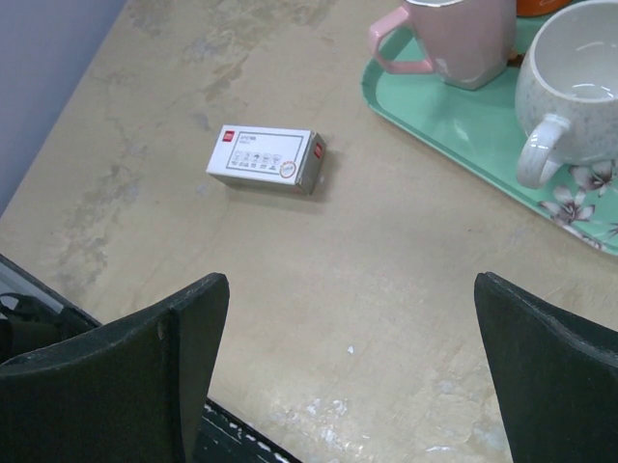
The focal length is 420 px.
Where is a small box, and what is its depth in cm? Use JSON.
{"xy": [264, 158], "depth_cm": 40.1}
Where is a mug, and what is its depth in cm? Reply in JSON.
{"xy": [596, 76], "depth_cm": 29.5}
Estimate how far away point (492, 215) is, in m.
0.340
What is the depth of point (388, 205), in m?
0.377
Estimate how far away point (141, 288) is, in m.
0.456
